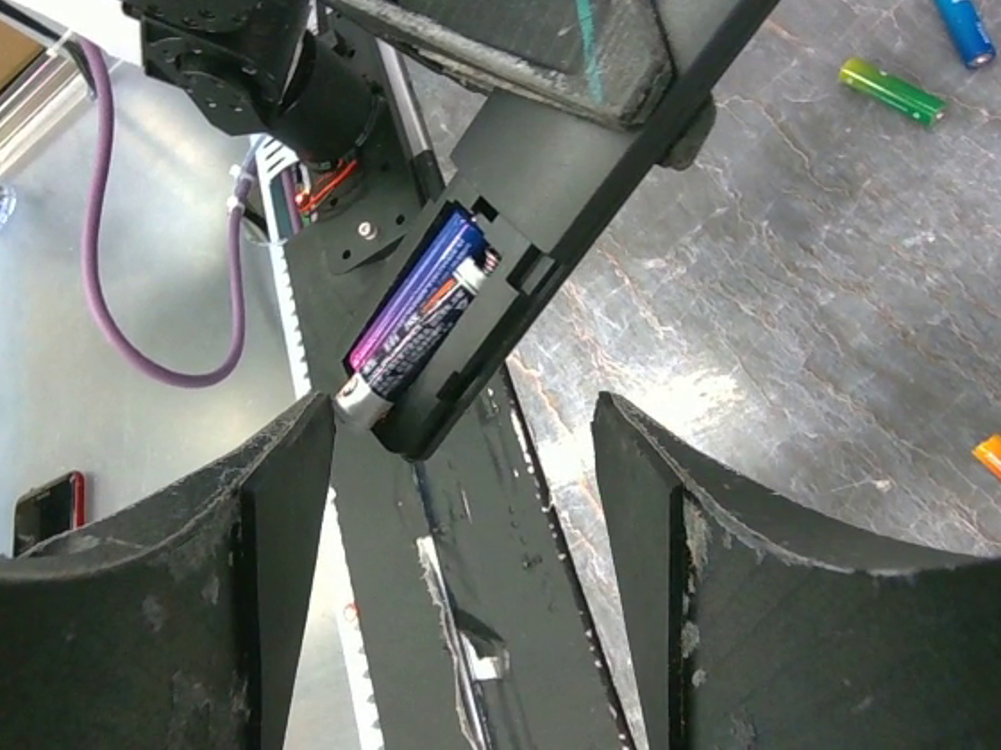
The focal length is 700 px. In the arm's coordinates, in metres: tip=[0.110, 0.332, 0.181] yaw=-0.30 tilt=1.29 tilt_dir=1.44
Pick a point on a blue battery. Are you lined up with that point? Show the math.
Blue battery: pixel (957, 8)
Spot straight below the gripper: (460, 407)
Offset right in the image ~ 0.137 m
Offset up in the image ~ 0.171 m
Image right, in the arm's axes = (cos(yaw), sin(yaw)) = (cos(-0.30), sin(-0.30)) = (0.955, -0.296)
Image up, in the arm's axes = (-sin(yaw), cos(yaw)) = (0.296, 0.955)
Move = offset right * image right + offset up * image up = 0.137 * (0.955, -0.296) + 0.171 * (0.296, 0.955) = (0.181, 0.123) m
New position = tip + move = (0.110, 0.332) + (0.181, 0.123) = (0.291, 0.455) m
Length of the move = sqrt(0.181**2 + 0.123**2) = 0.219 m
Lined up (within 0.02 m)? 0.219 >= 0.02, so no
